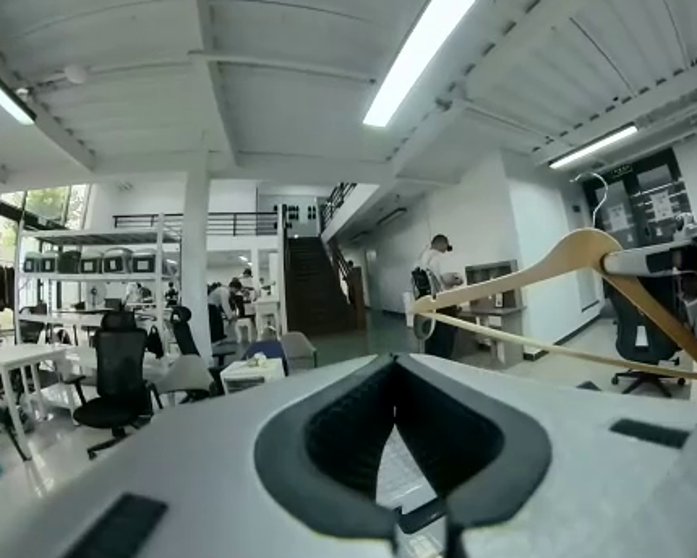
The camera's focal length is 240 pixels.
Q1. Taking 0.7 metres as the threshold, is the spot at pixel (234,101) beyond it from the camera?
A1. Yes

Q2. As seen in the photo, which lies farther from the camera: the spot at pixel (592,339) or the spot at pixel (310,333)? Answer in a sentence.
A2. Comparing the spot at pixel (310,333) and the spot at pixel (592,339), the more distant object is the spot at pixel (310,333).

Q3. Depth check: which is nearer the camera, the spot at pixel (589,135) or the spot at pixel (469,164)? Answer in a sentence.
A3. Between the spot at pixel (469,164) and the spot at pixel (589,135), the nearer to the camera turns out to be the spot at pixel (589,135).

Q4. depth from camera for the spot at pixel (493,236)
In m, please. Answer in a sentence.
A4. The range from the camera to the spot at pixel (493,236) is 2.87 metres.

Q5. What's the camera's distance to the spot at pixel (337,13), in m? Answer in a sentence.
A5. From the viewpoint of this photo, the spot at pixel (337,13) is 0.97 metres away.

